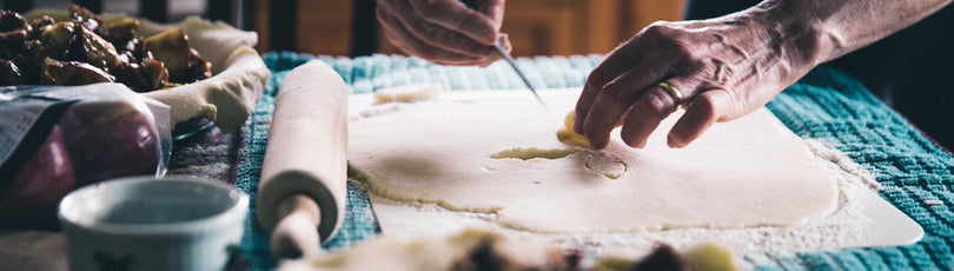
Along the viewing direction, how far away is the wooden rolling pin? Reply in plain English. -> Somewhere near 0.871 meters.
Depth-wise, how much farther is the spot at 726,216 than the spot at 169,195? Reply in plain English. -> It's 0.163 meters farther away.
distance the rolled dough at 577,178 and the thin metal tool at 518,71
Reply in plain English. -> Close to 0.142 meters.
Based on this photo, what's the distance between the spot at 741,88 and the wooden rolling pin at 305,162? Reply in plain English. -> I'd say 0.397 meters.
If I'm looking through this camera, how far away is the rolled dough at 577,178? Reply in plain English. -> Maybe 1.018 meters.
